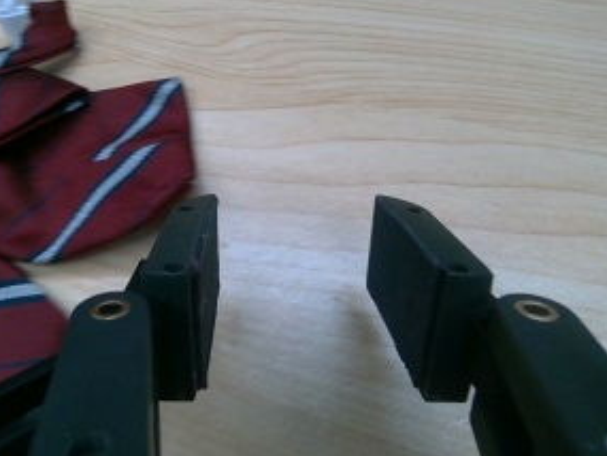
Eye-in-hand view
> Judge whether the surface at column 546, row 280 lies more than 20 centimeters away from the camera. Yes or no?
No.
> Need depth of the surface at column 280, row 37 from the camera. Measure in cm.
16.8
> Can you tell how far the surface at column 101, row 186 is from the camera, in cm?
12.3
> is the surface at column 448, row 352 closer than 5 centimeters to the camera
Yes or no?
No.
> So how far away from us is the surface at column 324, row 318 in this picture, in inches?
4.6
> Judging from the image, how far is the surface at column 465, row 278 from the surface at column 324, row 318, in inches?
2.0
